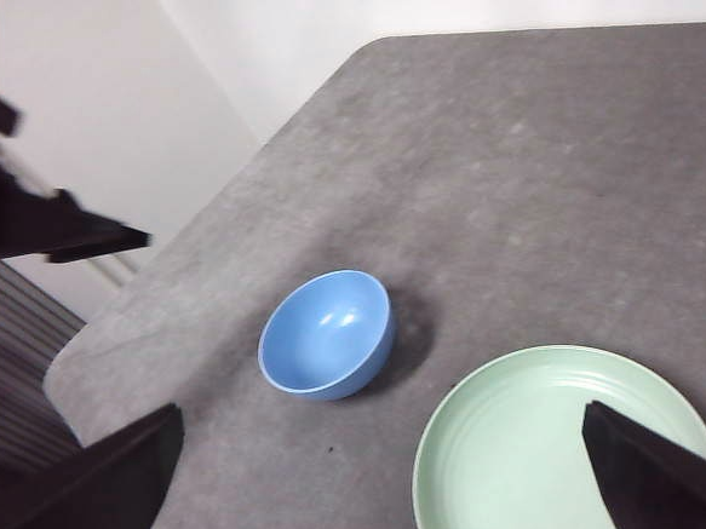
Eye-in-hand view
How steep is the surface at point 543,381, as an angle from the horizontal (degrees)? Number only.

28

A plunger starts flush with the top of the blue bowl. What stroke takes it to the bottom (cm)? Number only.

5.2

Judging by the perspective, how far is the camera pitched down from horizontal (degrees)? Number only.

39

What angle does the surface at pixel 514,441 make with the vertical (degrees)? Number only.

82

